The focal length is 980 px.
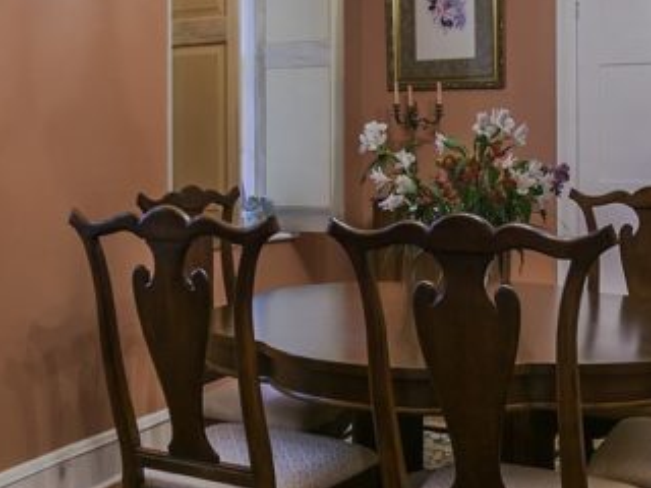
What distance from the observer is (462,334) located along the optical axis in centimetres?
175

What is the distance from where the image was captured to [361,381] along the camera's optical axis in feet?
6.66

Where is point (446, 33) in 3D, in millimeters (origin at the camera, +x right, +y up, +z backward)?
(615, 1070, -4916)

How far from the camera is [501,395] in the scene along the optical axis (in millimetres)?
1751

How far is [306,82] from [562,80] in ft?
4.50

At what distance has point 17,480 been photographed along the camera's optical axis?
301 cm

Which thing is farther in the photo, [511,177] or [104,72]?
[104,72]

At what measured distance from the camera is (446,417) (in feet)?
5.97

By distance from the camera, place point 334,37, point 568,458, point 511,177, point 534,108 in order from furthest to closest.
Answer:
point 534,108 → point 334,37 → point 511,177 → point 568,458

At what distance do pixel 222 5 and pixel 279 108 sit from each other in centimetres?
82

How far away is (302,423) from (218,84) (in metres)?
1.38

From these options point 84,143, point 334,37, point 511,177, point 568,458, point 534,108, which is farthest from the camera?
point 534,108

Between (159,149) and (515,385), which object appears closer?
(515,385)

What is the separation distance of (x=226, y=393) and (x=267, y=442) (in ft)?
2.46

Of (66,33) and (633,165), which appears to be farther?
(633,165)

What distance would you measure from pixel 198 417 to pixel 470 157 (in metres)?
1.11

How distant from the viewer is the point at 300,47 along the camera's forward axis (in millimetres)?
4106

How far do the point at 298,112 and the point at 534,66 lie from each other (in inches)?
52.6

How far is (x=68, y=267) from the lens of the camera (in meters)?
3.17

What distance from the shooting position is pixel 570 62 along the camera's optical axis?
468cm

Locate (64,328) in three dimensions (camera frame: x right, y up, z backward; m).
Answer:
(-0.84, -0.27, -3.18)

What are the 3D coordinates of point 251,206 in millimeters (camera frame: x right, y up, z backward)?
(-319, 164, -4205)

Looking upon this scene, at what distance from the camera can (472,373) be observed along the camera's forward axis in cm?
176
